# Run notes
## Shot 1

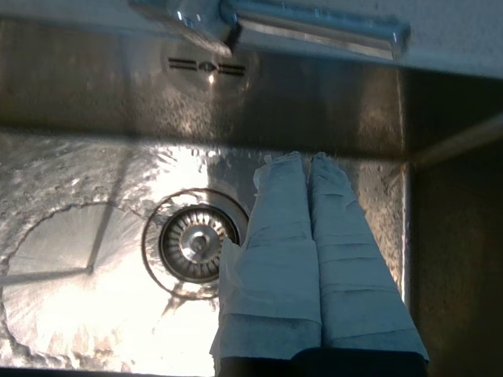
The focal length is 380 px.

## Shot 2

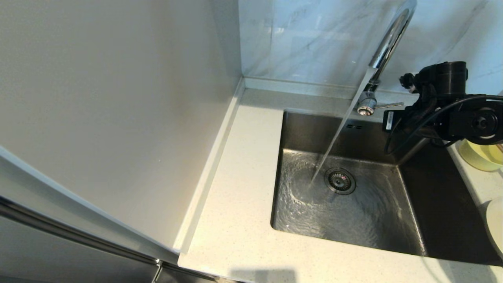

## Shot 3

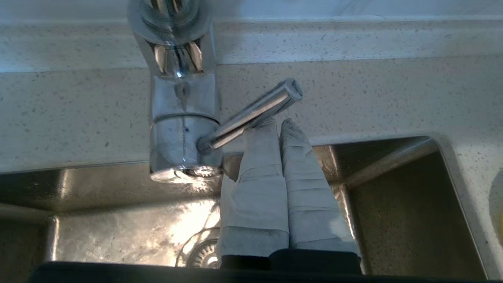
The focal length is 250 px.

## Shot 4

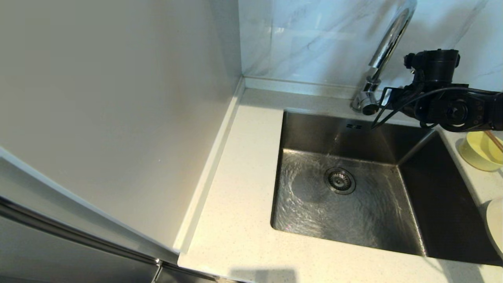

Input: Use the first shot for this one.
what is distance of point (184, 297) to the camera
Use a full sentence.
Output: Along the camera's viewing axis, point (184, 297) is 39.3cm out.
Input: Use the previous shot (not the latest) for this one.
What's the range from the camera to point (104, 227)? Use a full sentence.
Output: Point (104, 227) appears at a camera distance of 40.0cm.
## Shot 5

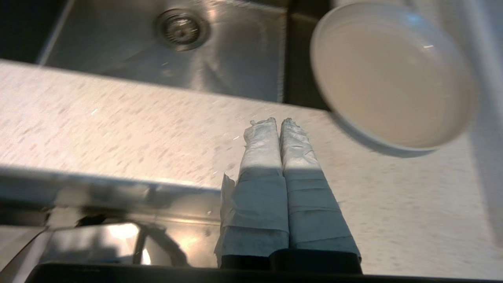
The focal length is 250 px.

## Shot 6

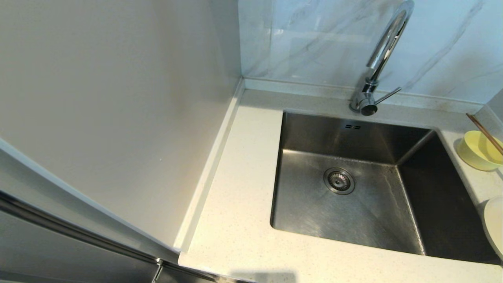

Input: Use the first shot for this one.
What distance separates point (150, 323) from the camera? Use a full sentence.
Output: The distance from the camera to point (150, 323) comes out to 38.2cm.
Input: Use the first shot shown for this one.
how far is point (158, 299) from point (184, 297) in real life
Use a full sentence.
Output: The distance of point (184, 297) from point (158, 299) is about 2.6cm.
